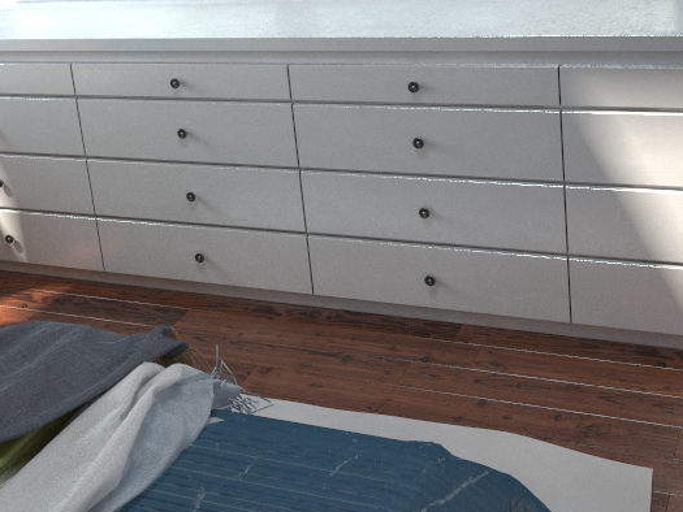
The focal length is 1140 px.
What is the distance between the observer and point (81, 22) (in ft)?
12.3

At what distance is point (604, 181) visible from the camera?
307 centimetres

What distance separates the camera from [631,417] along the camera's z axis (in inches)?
116

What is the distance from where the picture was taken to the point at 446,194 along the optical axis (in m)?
3.26

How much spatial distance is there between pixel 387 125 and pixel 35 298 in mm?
1427

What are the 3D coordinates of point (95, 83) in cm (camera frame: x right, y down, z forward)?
(-79, -55, 356)

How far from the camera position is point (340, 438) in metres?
2.42

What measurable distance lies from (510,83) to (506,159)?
8.5 inches

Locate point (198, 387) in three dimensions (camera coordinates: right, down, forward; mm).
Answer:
(-317, 287, 2550)

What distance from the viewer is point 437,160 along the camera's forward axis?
322cm

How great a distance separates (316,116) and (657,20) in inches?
38.2

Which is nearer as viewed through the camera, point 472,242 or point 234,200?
point 472,242

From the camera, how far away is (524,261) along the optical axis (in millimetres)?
3256

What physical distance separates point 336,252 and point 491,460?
35.9 inches

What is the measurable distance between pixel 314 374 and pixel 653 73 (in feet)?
4.00

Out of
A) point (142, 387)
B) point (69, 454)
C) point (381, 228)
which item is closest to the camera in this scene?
point (69, 454)

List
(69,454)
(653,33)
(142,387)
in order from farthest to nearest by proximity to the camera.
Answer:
1. (653,33)
2. (142,387)
3. (69,454)

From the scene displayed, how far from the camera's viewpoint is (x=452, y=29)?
3128 mm

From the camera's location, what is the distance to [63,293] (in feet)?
12.7

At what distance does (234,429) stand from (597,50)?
133 centimetres

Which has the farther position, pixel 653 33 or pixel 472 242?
pixel 472 242

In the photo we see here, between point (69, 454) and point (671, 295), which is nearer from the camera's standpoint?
point (69, 454)

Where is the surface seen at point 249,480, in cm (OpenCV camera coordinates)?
(-18, 43, 230)
